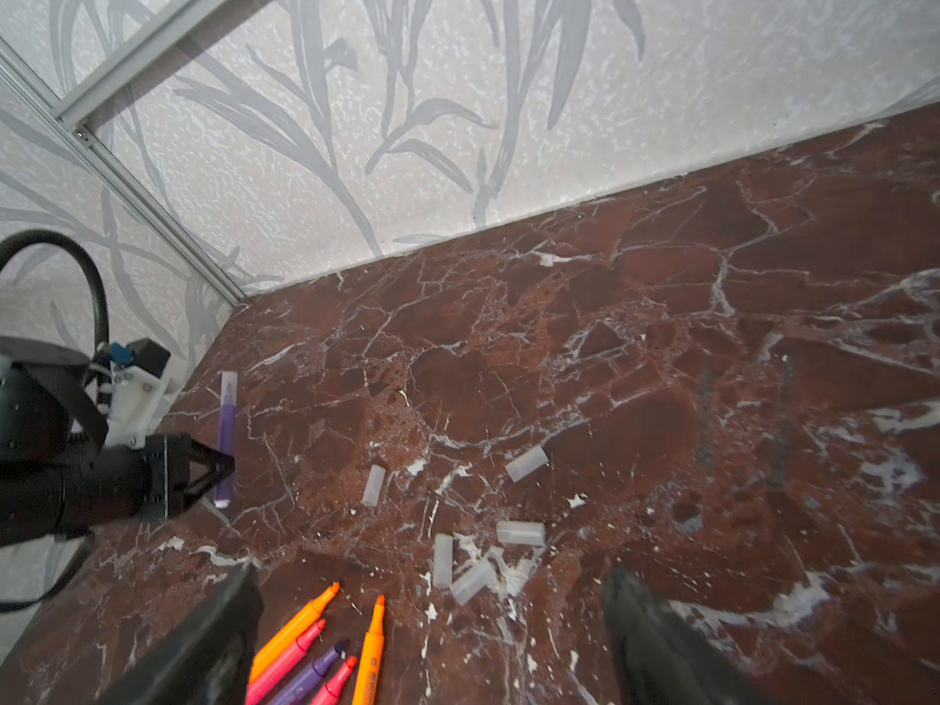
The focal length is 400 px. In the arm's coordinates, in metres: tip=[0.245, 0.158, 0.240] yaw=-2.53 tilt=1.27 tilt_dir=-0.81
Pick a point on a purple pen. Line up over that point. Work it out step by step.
Purple pen: pixel (301, 681)
Going straight down, the gripper lands at: (597, 699)
Offset right in the picture ≈ -0.221 m
Offset up in the picture ≈ 0.017 m
Picture right, in the arm's axes = (cos(yaw), sin(yaw)) = (cos(-2.53), sin(-2.53)) = (-0.819, -0.574)
Picture up, in the arm's axes = (-sin(yaw), cos(yaw)) = (0.574, -0.819)
Move = offset right × picture right + offset up × picture up = -0.221 × (-0.819, -0.574) + 0.017 × (0.574, -0.819) = (0.191, 0.113) m
New position = tip + move = (0.245, 0.158) + (0.191, 0.113) = (0.436, 0.271) m
Distance to move = √(0.191² + 0.113²) = 0.222 m
Lined up to begin with (within 0.02 m)? 0.222 ≥ 0.02, so no
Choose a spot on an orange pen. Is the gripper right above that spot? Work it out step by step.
Orange pen: pixel (375, 637)
Going straight down, the gripper lands at: (597, 699)
Offset right in the picture ≈ -0.156 m
Offset up in the picture ≈ 0.041 m
Picture right, in the arm's axes = (cos(yaw), sin(yaw)) = (cos(-2.53), sin(-2.53)) = (-0.819, -0.574)
Picture up, in the arm's axes = (-sin(yaw), cos(yaw)) = (0.574, -0.819)
Move = offset right × picture right + offset up × picture up = -0.156 × (-0.819, -0.574) + 0.041 × (0.574, -0.819) = (0.151, 0.056) m
New position = tip + move = (0.245, 0.158) + (0.151, 0.056) = (0.396, 0.214) m
Distance to move = √(0.151² + 0.056²) = 0.161 m
Lined up (within 0.02 m)? 0.161 ≥ 0.02, so no
